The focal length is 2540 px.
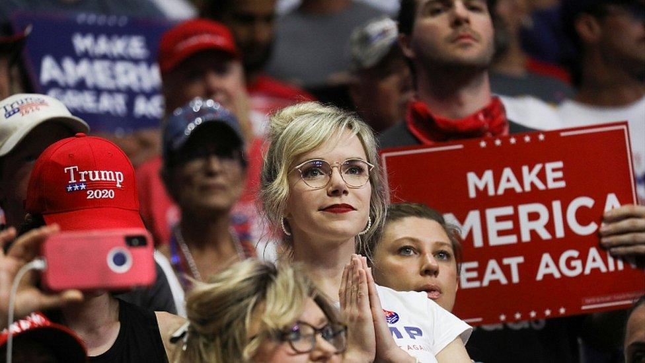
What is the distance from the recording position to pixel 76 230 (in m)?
7.57

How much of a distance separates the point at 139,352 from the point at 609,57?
5.04 metres

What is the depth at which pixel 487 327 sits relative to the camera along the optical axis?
9930 millimetres

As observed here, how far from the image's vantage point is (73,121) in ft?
30.4

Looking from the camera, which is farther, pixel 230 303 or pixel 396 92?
pixel 396 92

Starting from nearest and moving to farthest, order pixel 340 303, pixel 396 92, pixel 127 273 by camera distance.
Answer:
1. pixel 127 273
2. pixel 340 303
3. pixel 396 92

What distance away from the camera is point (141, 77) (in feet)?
48.3

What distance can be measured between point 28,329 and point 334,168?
170 cm

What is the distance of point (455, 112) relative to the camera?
35.6 feet

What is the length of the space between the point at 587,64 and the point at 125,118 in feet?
10.4

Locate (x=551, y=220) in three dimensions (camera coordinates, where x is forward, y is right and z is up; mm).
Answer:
(9625, 868, -148)

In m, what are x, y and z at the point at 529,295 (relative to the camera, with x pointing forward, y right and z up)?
(9.55, 0.78, -0.43)

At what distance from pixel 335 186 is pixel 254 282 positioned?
3.81 feet

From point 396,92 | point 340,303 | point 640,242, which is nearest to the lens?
point 340,303

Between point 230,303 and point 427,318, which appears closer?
point 230,303

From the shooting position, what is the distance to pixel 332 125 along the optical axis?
8227mm

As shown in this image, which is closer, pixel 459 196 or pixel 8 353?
pixel 8 353

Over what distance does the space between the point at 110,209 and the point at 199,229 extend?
4315 millimetres

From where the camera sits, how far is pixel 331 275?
26.6 ft

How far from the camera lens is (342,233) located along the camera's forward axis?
7.94 m

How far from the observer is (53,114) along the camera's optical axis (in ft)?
30.2

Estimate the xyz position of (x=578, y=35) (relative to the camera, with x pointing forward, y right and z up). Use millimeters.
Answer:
(12539, 1265, 721)

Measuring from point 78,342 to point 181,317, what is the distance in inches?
65.6
